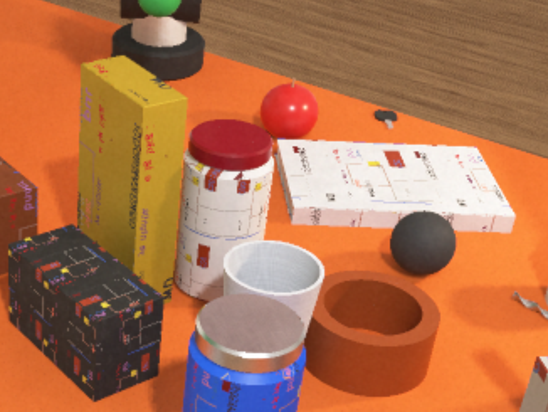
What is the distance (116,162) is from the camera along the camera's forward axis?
87.6 centimetres

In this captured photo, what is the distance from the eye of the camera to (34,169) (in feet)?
3.660

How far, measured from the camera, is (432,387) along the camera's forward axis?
880mm

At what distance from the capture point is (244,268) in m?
0.850

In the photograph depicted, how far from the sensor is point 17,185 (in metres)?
0.925

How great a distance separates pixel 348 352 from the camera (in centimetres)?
84.4

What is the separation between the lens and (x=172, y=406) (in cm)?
82.1
